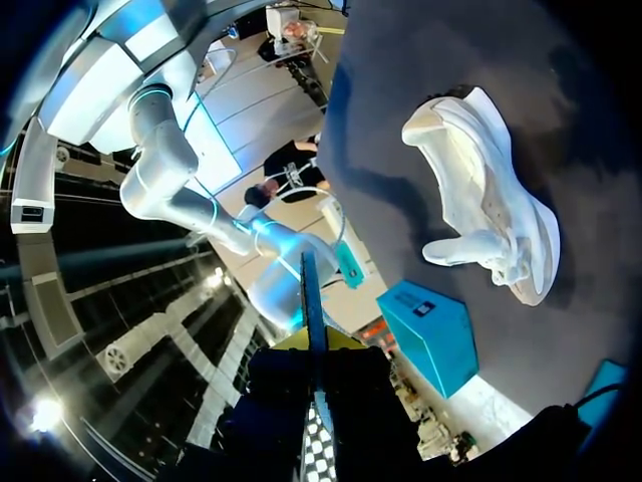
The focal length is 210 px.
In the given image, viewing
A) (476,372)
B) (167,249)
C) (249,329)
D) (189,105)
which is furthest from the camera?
(249,329)

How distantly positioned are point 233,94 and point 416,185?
8.327 ft

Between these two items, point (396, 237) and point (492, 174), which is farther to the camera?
point (396, 237)

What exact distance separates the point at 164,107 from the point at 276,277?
465 millimetres

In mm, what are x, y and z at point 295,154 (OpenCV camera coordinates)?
(-192, -732, 1576)

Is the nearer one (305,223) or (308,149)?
(308,149)

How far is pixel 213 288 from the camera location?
5.784m

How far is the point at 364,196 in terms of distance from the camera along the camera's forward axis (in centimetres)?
71.1

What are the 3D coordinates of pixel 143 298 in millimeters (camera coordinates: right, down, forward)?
(-3706, 1110, 3242)

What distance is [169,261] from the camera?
4609 millimetres

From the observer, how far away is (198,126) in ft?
4.574

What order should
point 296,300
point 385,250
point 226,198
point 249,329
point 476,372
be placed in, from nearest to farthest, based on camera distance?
point 296,300, point 476,372, point 385,250, point 226,198, point 249,329

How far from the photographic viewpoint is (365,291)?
262.7 cm

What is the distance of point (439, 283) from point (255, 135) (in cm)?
226.9

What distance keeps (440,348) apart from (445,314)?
8.8cm

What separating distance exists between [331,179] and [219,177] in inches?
50.37

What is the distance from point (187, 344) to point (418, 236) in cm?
511.6

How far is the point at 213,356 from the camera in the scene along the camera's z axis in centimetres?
432.7

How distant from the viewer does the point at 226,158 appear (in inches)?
65.11

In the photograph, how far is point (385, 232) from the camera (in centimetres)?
71.3

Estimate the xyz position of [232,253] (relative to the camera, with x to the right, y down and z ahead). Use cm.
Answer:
(-94.1, 8.0, 215.7)

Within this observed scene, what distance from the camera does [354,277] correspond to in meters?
1.808

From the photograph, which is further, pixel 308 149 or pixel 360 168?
pixel 308 149
